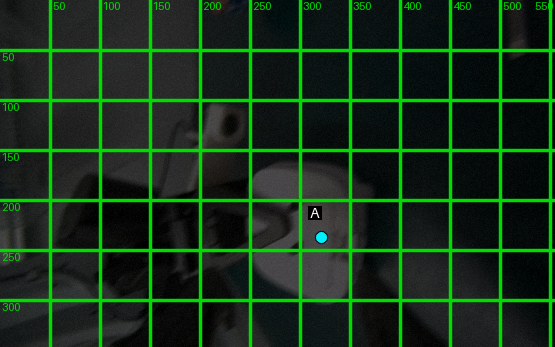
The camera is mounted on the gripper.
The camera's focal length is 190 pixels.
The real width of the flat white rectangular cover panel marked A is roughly 1.7 centimeters.
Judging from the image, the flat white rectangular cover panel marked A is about 5.6 centimeters long.
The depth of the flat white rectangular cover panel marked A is 12.7 centimeters.
